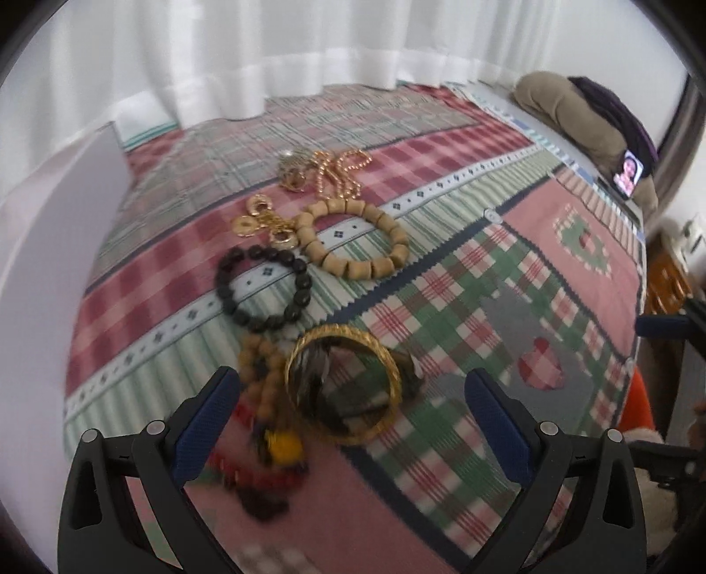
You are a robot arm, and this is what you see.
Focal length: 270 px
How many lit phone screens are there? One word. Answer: One
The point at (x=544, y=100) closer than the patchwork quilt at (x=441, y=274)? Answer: No.
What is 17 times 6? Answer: It's 102.
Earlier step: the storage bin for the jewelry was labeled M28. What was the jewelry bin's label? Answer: M28
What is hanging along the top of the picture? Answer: It is a sheer white curtain.
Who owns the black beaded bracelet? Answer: Can't tell from the photo.
